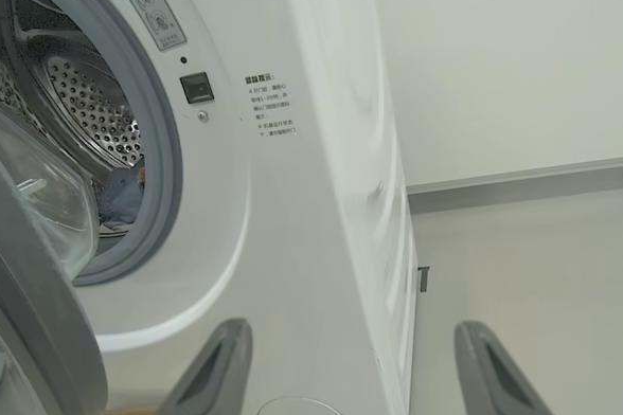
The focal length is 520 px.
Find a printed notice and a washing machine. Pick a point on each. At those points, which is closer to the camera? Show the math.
Printed notice: pixel (270, 96), depth ≈ 37.1 cm
Washing machine: pixel (53, 100), depth ≈ 73.9 cm
Compare the depths: 37.1 < 73.9
Answer: printed notice
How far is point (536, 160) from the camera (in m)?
1.00
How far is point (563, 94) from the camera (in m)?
0.93
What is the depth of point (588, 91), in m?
0.93
